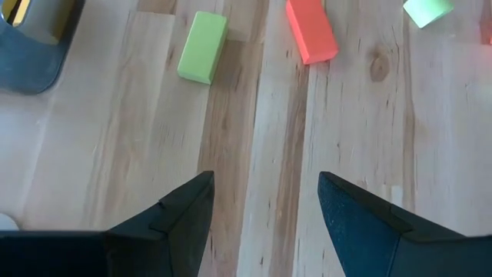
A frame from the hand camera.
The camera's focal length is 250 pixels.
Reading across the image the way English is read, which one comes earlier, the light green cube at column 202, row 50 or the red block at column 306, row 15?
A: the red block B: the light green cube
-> B
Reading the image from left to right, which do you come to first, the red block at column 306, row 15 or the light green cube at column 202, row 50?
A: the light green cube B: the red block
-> A
